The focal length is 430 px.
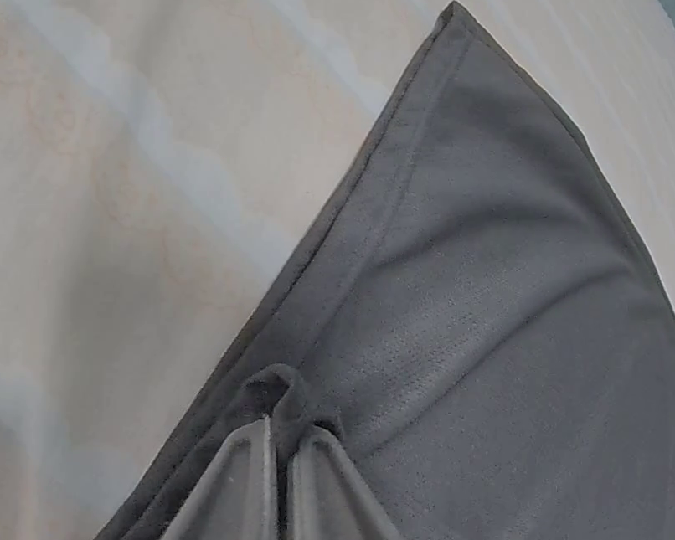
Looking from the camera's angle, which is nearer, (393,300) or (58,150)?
(58,150)

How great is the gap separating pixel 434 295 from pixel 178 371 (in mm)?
90

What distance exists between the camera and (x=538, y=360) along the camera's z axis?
18.6 centimetres

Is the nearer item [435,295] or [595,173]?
[435,295]

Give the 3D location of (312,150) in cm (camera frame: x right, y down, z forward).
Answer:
(-0.8, -3.9, 13.9)

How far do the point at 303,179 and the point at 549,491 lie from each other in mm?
176

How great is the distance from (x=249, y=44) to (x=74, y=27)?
0.187 feet

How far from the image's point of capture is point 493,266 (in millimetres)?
173

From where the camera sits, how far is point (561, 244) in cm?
20.5

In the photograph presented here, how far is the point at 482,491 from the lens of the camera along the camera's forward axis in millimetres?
157

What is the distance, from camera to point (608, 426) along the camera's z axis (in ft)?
0.724

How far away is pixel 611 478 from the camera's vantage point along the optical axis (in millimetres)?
220

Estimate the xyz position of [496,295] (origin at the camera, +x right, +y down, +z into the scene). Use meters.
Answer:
(0.063, 0.011, 0.170)

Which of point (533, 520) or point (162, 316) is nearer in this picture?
point (162, 316)

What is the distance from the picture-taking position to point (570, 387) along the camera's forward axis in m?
0.201

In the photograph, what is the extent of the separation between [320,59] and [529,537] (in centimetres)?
21.5

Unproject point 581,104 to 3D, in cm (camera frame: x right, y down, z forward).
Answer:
(18.1, -11.5, 28.4)

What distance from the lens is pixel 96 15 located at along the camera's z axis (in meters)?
0.099

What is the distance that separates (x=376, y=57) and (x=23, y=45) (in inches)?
5.08

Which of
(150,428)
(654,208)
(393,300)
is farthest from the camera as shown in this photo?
(654,208)

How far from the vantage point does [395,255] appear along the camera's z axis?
146 mm

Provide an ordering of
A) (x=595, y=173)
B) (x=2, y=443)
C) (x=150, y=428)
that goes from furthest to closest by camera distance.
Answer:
(x=595, y=173), (x=150, y=428), (x=2, y=443)
